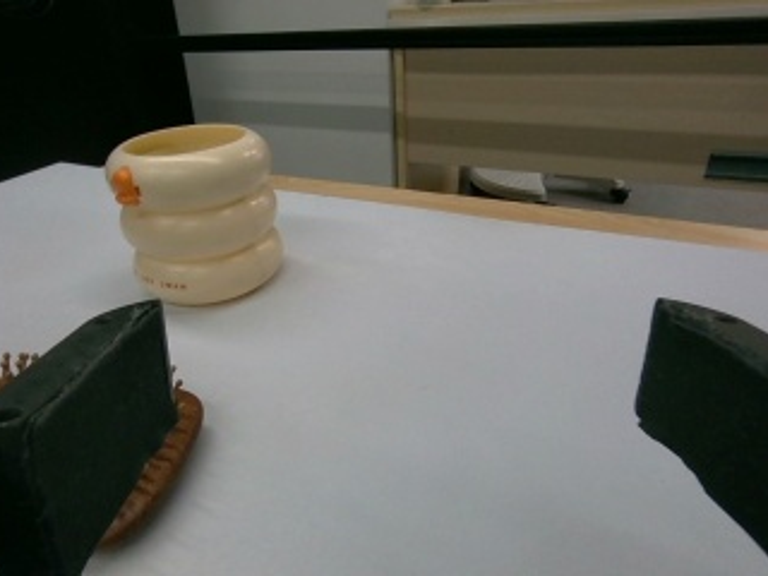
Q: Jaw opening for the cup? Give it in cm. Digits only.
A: 9.6
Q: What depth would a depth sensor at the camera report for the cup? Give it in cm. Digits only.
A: 30.9
